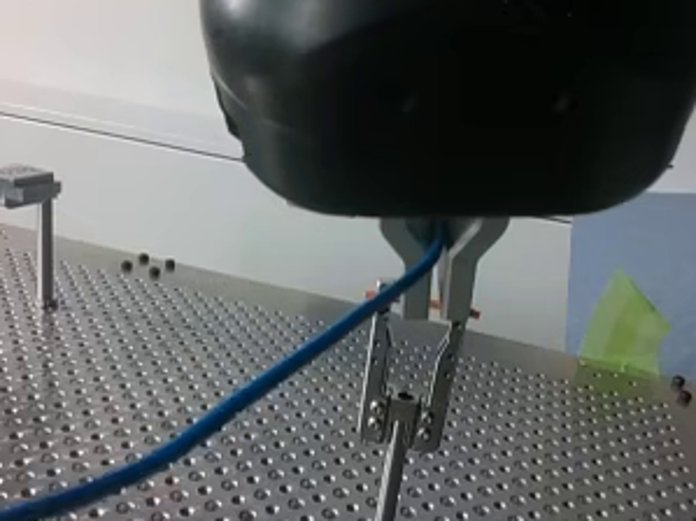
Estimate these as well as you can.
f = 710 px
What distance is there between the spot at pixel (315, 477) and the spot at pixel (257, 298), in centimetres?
28.1 centimetres.
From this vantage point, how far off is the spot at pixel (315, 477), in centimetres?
41.6 centimetres.
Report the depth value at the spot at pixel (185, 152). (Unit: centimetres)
118.6 centimetres.
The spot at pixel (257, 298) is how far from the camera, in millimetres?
673 millimetres.
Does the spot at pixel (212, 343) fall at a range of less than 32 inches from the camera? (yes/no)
Yes.
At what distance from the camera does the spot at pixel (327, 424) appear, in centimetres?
48.0 centimetres.
